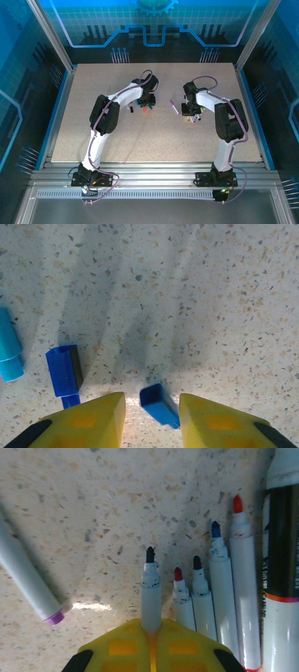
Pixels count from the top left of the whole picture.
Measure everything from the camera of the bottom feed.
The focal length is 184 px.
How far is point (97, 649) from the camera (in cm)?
6.3
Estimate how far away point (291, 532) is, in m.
0.07
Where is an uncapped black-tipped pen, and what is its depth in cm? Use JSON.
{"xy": [150, 588], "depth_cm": 7.6}
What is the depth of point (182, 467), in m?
0.07
